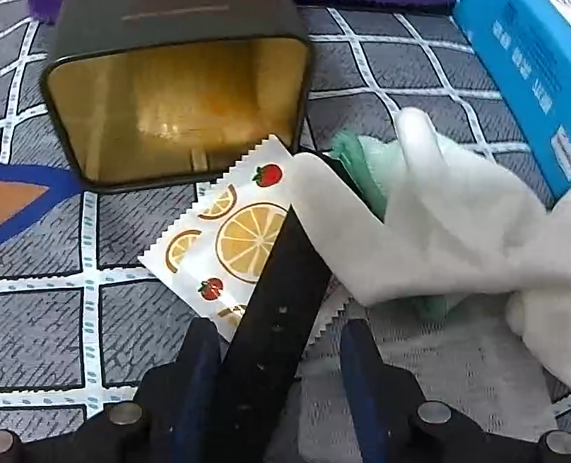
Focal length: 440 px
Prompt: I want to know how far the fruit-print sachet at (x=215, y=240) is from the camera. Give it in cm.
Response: roughly 14.0 centimetres

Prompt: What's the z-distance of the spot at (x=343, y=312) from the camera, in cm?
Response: roughly 13.5 centimetres

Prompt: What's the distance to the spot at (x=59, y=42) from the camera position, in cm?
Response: roughly 10.1 centimetres

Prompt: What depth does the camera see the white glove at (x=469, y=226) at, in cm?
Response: roughly 12.8 centimetres

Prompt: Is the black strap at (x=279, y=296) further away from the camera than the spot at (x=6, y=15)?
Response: no

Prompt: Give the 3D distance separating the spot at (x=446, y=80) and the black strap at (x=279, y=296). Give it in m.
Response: roughly 0.154 metres

